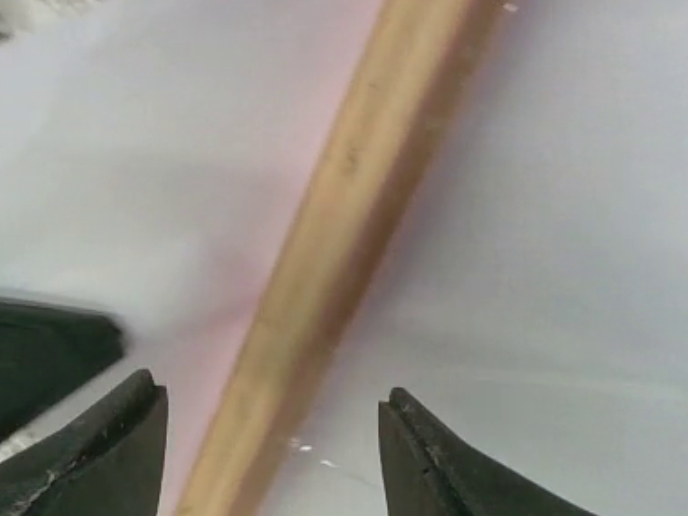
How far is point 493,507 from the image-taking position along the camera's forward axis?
0.275 ft

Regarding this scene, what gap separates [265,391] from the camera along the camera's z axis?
0.20 m

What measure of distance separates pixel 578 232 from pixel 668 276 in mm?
28

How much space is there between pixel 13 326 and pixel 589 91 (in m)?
0.17

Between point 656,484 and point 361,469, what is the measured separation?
0.345 feet

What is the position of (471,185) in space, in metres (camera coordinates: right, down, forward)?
(0.040, -0.022, 0.229)

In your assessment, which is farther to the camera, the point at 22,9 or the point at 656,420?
the point at 22,9

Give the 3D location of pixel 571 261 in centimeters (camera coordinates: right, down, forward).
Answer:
(6.8, 0.1, 21.9)

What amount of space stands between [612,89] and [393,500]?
0.439ft

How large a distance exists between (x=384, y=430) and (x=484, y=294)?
0.332 ft

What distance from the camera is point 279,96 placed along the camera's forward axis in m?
0.25

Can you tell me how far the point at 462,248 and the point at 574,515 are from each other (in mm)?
156

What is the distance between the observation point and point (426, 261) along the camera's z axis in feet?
0.79

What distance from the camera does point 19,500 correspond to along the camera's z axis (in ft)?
0.27

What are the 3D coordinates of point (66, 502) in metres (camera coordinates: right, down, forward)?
(-0.037, 0.033, 0.091)

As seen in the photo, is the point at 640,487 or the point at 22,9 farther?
the point at 22,9

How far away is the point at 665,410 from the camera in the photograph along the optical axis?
0.21m

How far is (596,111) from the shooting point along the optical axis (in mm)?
208

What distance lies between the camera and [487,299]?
0.23m

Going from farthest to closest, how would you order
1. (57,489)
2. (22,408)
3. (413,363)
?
(413,363), (22,408), (57,489)

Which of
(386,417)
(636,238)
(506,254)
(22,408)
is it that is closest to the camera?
(386,417)

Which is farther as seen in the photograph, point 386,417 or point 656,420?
point 656,420

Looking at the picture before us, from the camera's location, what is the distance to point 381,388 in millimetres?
260
